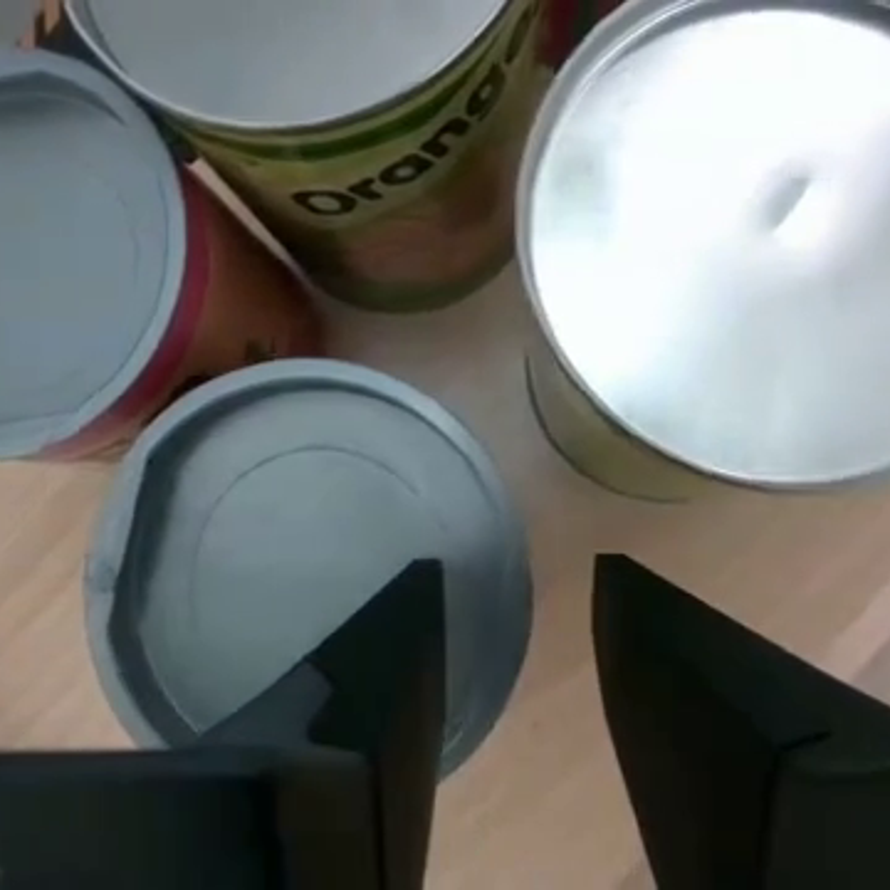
nearest fingertip candidate the shiny lid near [792, 236] vs the grey-lidded can near [288, 557] - The grey-lidded can
the orange-labelled can near [364, 171] offset from gripper (L/R) - Left by 22mm
fingers to the orange-labelled can near [364, 171] forward along the tool axis - 29mm
